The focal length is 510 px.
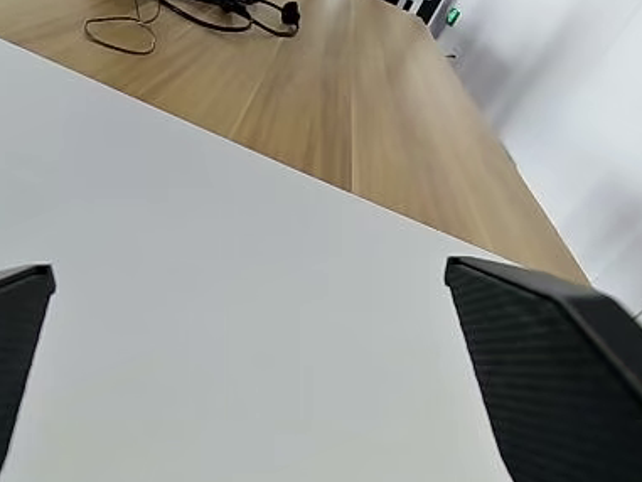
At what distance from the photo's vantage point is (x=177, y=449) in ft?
0.70

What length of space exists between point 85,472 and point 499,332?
17.3 cm

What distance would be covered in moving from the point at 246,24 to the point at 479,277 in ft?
2.42

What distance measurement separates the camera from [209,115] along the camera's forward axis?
1.565 ft

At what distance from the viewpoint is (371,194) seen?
19.07 inches

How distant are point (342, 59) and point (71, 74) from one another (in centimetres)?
48.3

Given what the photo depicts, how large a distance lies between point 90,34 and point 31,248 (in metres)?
0.35

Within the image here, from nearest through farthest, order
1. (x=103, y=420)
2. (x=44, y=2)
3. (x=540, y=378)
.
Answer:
(x=540, y=378) < (x=103, y=420) < (x=44, y=2)

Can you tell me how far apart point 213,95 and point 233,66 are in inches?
3.86

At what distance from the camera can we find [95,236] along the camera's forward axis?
0.28 m

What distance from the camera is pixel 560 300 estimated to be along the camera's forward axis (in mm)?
74

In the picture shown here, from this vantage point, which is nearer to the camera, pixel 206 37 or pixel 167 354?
pixel 167 354

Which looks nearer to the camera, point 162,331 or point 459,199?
point 162,331

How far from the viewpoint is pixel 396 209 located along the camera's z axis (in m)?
0.48

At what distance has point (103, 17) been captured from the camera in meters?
0.55

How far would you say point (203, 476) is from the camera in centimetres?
21.0

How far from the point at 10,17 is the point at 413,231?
1.425ft

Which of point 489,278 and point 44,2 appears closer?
point 489,278

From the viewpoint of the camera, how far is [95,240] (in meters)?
0.28

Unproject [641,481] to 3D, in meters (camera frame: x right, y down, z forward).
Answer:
(0.034, 0.026, 0.060)

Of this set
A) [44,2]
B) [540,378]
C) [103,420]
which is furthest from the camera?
[44,2]

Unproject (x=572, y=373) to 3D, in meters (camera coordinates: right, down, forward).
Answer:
(0.032, 0.017, 0.071)

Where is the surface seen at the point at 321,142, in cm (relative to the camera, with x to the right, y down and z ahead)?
(-0.1, -10.4, 53.6)
